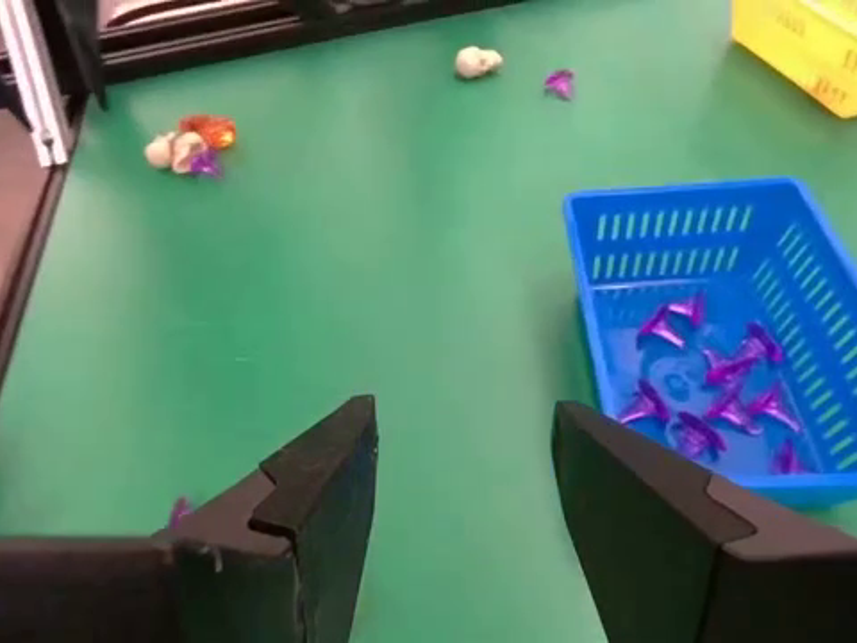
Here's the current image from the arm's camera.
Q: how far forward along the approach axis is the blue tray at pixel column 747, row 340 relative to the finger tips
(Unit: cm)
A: 16.4 centimeters
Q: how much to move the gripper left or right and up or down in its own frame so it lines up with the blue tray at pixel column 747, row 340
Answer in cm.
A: 15.0 centimeters to the right and 5.1 centimeters down
